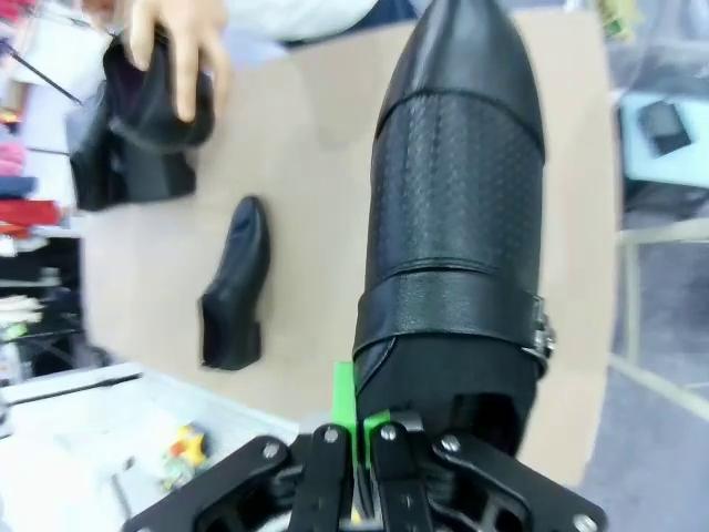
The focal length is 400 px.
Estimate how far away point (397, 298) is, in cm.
12.8
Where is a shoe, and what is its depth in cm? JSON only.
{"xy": [227, 304], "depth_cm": 54.9}
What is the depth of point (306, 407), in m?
0.596
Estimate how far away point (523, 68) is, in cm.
13.9
